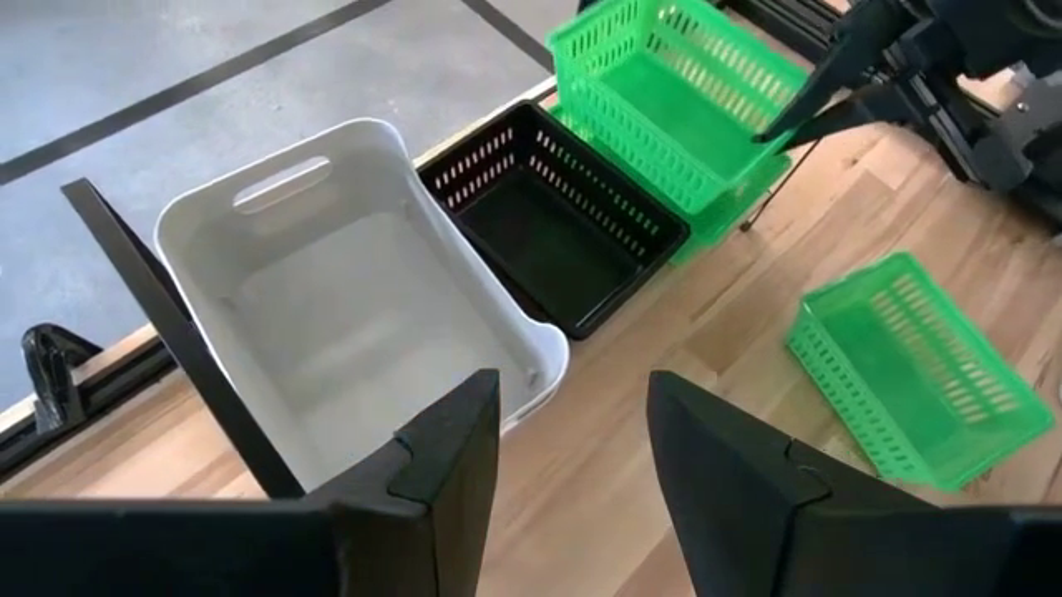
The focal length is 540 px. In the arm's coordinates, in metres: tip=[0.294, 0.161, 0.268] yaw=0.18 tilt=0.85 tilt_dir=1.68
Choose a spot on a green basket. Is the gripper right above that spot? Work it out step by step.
Green basket: at (938, 407)
Spot straight below the gripper: (517, 533)
Gap right in the image ≈ 0.331 m
Gap up in the image ≈ 0.093 m
Image right, in the arm's axes = (cos(yaw), sin(yaw)) = (cos(0.18), sin(0.18)) = (0.984, 0.179)
Image up, in the arm's axes = (-sin(yaw), cos(yaw)) = (-0.179, 0.984)
Move = gap right · image right + gap up · image up = 0.331 · (0.984, 0.179) + 0.093 · (-0.179, 0.984) = (0.309, 0.151) m
Goal = tip + move = (0.294, 0.161) + (0.309, 0.151) = (0.603, 0.312) m
Distance to move = √(0.309² + 0.151²) = 0.344 m
Lined up (within 0.02 m)? 0.344 ≥ 0.02, so no
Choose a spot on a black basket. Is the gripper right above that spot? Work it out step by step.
Black basket: at (573, 234)
Spot straight below the gripper: (517, 533)
Gap right in the image ≈ 0.043 m
Gap up in the image ≈ 0.231 m
Image right, in the arm's axes = (cos(yaw), sin(yaw)) = (cos(0.18), sin(0.18)) = (0.984, 0.179)
Image up, in the arm's axes = (-sin(yaw), cos(yaw)) = (-0.179, 0.984)
Move = gap right · image right + gap up · image up = 0.043 · (0.984, 0.179) + 0.231 · (-0.179, 0.984) = (0.001, 0.235) m
Goal = tip + move = (0.294, 0.161) + (0.001, 0.235) = (0.295, 0.396) m
Distance to move = √(0.001² + 0.235²) = 0.235 m
Lined up (within 0.02 m)? 0.235 ≥ 0.02, so no
